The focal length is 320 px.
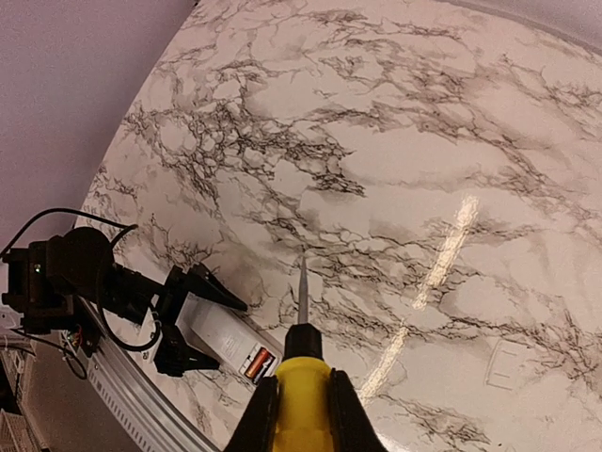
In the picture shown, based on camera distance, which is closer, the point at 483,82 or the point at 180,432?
the point at 483,82

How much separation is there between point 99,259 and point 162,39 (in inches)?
25.46

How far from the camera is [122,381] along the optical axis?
1.496 feet

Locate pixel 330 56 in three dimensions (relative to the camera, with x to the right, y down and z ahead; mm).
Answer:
(52, -238, 418)

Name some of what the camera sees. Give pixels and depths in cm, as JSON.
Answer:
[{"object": "yellow stick", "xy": [301, 400], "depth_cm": 8.0}]

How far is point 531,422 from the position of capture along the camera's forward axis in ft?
0.74

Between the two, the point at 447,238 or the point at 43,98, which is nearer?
the point at 447,238

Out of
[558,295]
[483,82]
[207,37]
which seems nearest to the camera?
[558,295]

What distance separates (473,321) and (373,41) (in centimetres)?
37.4

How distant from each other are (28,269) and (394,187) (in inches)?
16.54

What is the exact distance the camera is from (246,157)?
437mm

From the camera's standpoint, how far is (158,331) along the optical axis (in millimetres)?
283

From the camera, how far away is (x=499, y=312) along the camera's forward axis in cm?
27.0

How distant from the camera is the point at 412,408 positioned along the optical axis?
284 millimetres

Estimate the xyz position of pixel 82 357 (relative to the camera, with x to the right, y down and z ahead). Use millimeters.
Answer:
(-422, 266, 515)

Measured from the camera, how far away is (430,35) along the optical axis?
1.186 ft

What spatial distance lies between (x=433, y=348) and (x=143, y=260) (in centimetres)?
43.4

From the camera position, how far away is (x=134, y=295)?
1.067 ft
